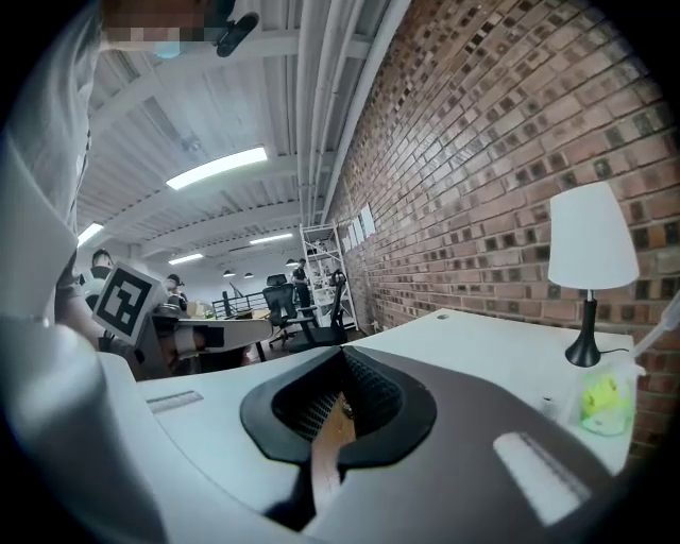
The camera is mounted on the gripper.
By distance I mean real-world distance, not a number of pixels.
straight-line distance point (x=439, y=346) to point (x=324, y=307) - 9ft.
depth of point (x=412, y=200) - 3ft.
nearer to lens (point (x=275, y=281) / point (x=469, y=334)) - Point (x=469, y=334).
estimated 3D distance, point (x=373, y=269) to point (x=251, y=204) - 11ft.
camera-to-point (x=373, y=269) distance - 5ft.
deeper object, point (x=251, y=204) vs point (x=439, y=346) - Point (x=251, y=204).
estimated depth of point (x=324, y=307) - 10ft.
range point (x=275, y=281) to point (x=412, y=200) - 7ft.
